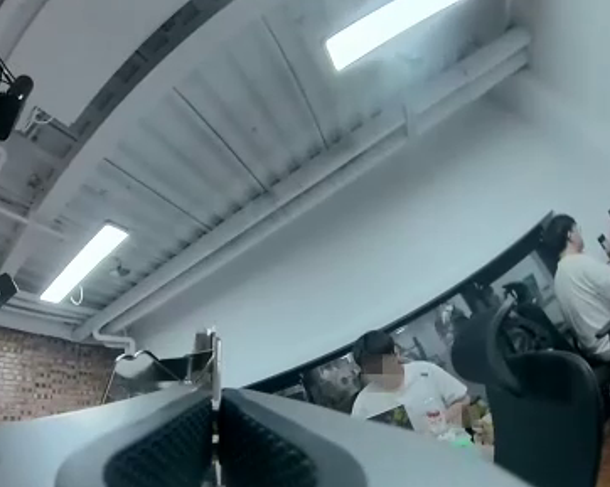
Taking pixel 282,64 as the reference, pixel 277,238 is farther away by 105 cm.
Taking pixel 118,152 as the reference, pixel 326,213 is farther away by 115 cm.
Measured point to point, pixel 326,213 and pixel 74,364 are 332 cm apart.
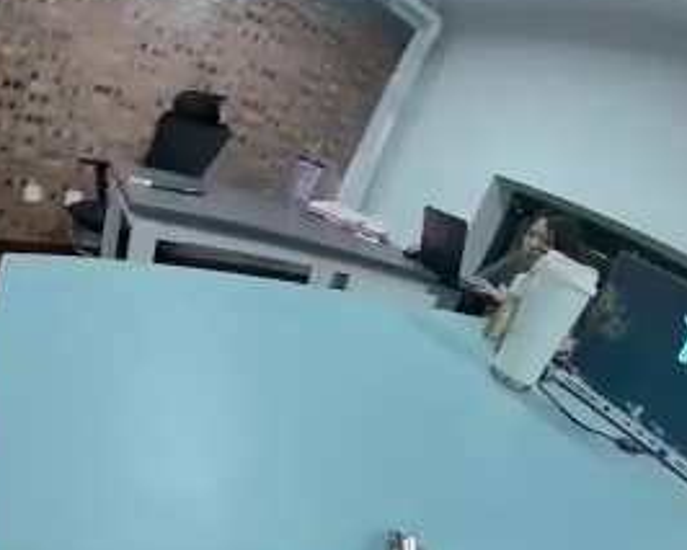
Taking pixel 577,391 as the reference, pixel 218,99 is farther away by 160 cm.
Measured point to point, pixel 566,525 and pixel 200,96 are 251 cm apart.
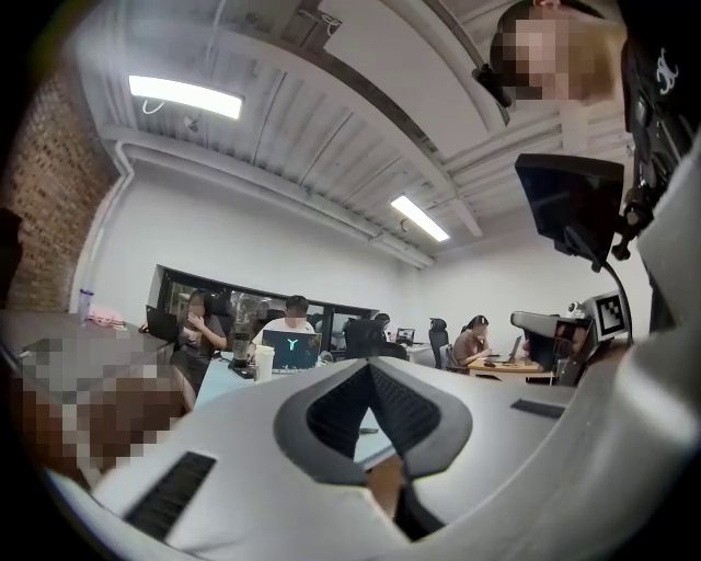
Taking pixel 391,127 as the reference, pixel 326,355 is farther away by 136 cm.
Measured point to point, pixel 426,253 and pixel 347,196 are 213 cm apart.
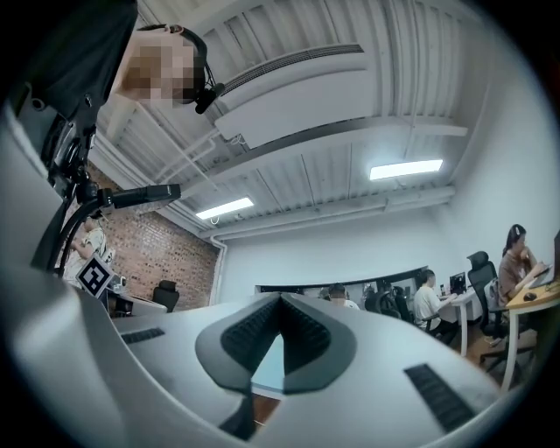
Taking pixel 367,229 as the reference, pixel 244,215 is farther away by 71 cm.
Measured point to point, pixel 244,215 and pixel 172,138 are 215 cm apart.
